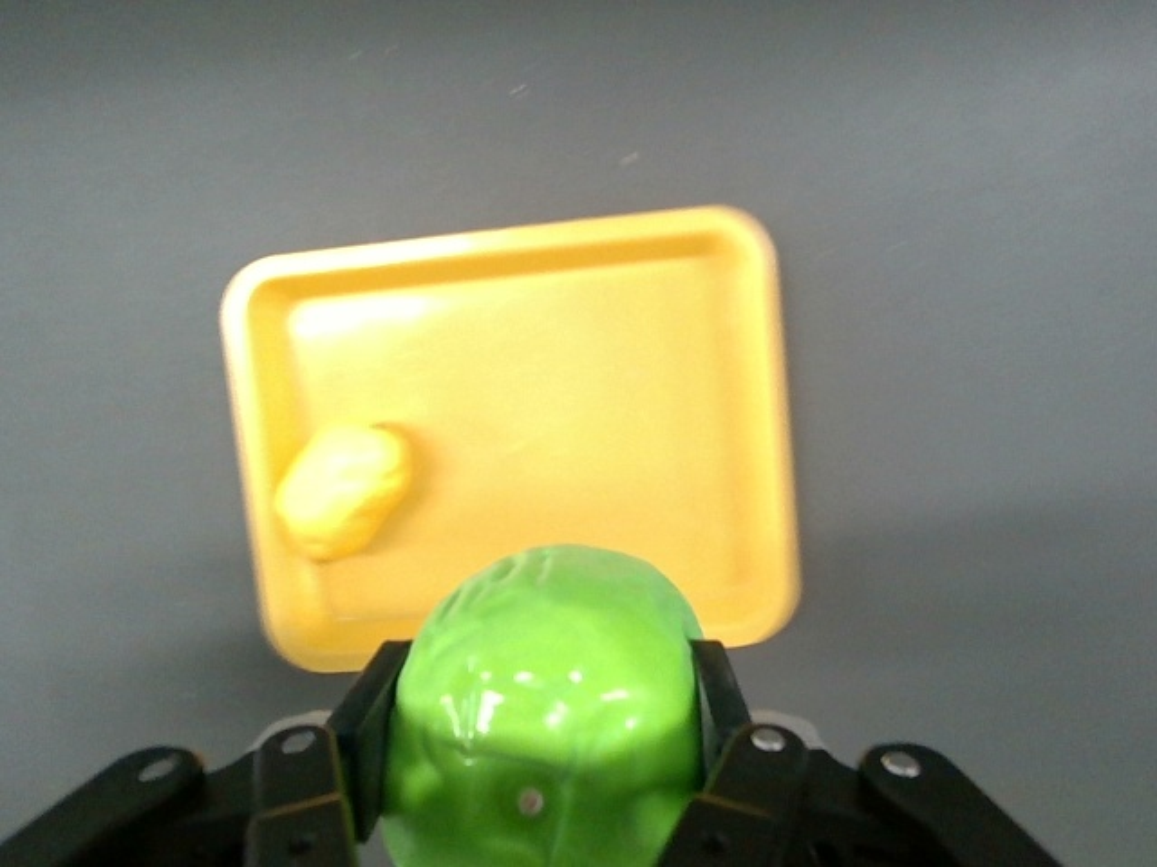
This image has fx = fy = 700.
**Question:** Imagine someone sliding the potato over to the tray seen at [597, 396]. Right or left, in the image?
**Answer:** right

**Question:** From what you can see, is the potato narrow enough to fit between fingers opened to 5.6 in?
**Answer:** yes

